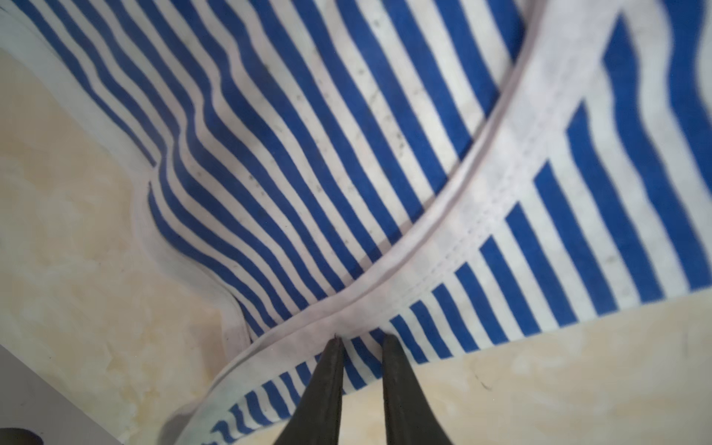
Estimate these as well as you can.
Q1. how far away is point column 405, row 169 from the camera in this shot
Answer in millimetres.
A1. Approx. 72 mm.

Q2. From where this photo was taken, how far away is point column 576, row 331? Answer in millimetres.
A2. Approx. 80 mm.

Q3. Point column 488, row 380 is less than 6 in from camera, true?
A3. Yes.

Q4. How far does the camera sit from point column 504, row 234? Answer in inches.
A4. Approx. 2.8 in.

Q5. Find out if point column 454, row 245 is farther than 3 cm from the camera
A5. Yes.

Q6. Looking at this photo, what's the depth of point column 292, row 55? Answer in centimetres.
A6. Approx. 6.8 cm.

